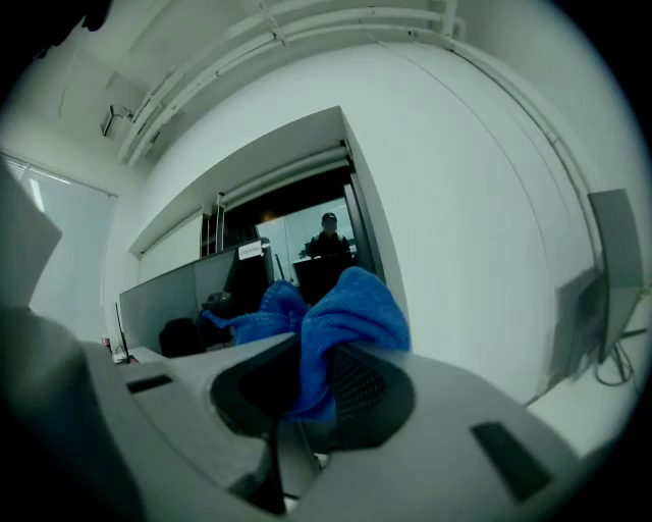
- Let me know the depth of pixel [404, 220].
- 0.316m
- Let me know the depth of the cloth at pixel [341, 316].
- 0.094m
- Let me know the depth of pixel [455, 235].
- 0.279m
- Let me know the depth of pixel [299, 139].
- 0.540m
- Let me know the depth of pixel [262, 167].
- 0.652m
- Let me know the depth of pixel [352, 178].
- 0.621m
